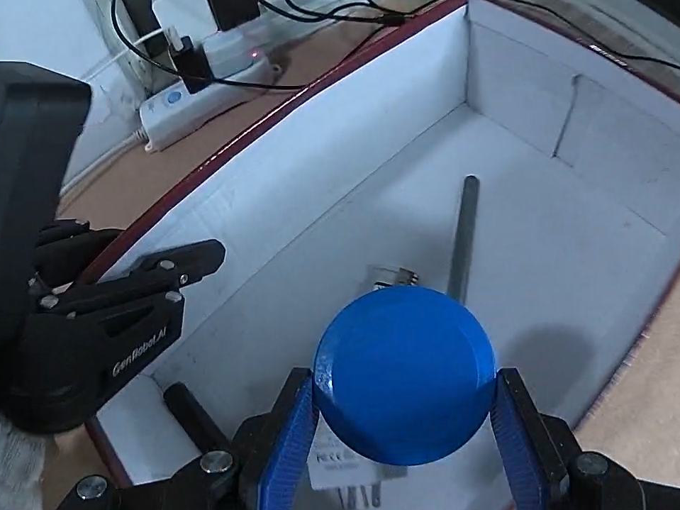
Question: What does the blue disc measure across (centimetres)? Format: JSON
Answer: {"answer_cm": 4.8}

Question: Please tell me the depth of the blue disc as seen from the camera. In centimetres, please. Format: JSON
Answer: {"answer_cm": 11.2}

